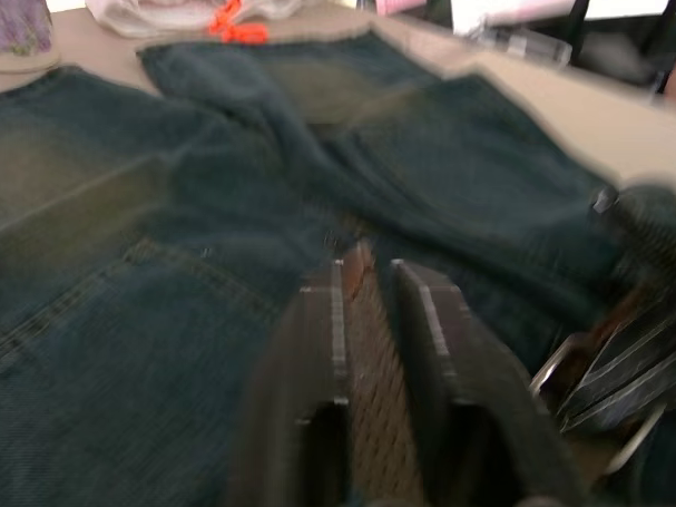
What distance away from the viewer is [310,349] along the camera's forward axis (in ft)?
0.217

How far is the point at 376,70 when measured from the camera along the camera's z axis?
46.4cm

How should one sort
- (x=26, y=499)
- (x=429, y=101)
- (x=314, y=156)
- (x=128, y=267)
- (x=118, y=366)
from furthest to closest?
1. (x=429, y=101)
2. (x=314, y=156)
3. (x=128, y=267)
4. (x=118, y=366)
5. (x=26, y=499)

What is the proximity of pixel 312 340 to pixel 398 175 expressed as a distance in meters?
0.259

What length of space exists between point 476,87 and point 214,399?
14.62 inches

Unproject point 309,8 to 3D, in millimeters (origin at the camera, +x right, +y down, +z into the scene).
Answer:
(-42, -349, 617)

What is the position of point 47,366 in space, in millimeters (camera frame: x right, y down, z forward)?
(-119, 46, 176)

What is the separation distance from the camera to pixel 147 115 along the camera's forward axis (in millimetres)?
308

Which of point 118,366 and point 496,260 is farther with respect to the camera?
point 496,260

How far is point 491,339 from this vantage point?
7.1 cm

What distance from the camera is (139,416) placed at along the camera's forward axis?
16.8 centimetres

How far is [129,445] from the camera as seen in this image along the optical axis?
16.0 cm

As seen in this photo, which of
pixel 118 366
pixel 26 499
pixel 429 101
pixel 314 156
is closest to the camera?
pixel 26 499

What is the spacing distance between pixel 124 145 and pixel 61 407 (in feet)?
0.595

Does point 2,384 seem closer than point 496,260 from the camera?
Yes

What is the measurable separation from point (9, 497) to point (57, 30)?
462 millimetres

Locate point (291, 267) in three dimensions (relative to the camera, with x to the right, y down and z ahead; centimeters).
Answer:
(-2.5, 0.8, 22.9)

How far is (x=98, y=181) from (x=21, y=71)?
18.7cm

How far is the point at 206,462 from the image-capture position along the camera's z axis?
16.2cm

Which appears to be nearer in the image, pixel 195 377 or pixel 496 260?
pixel 195 377

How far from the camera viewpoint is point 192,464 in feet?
0.525

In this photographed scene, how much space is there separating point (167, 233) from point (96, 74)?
238 millimetres

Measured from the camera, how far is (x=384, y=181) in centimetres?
30.1
